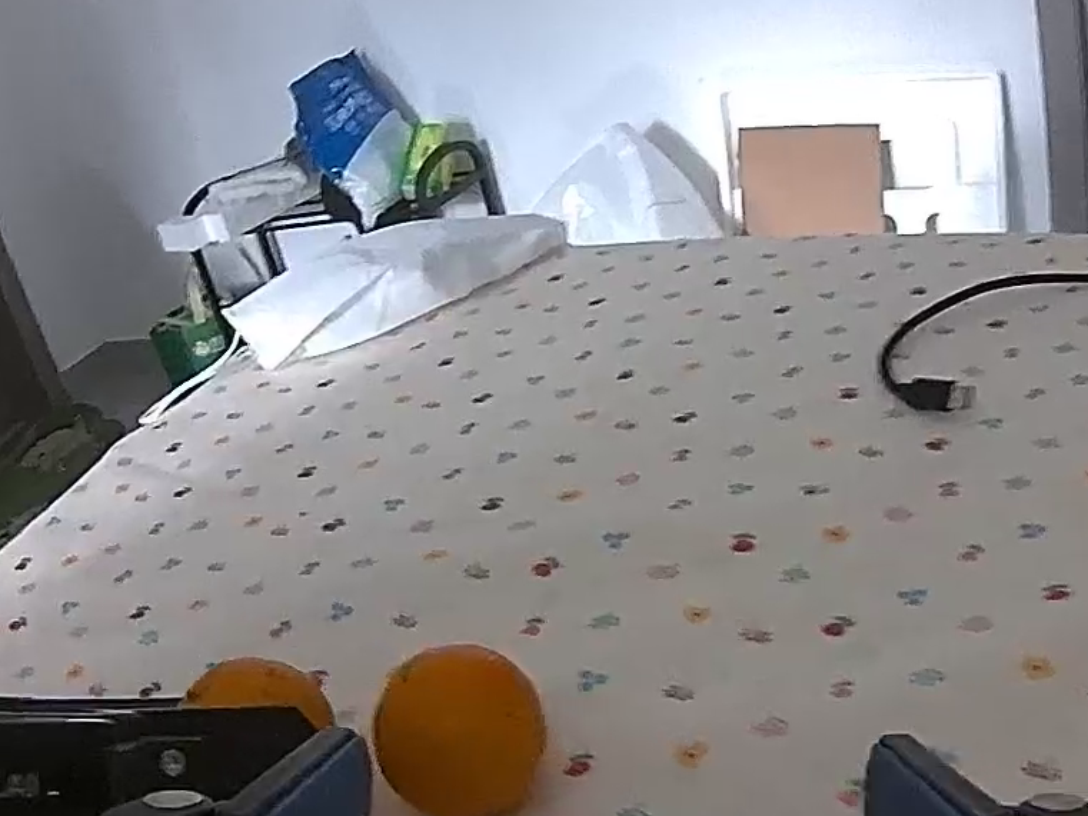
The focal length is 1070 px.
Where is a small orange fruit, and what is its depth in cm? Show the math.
Position in the image: (459, 712)
Endpoints: (379, 700), (540, 764)
Apparent size = √((540 − 379)² + (764 − 700)²) = 173 px
Real size ≈ 3.7 cm
Distance = focal length × real size ÷ apparent size = 1070 × 3.7 ÷ 173 = 22.9 cm
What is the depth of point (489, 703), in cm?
21.9
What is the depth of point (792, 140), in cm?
162.1
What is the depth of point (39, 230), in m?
2.415
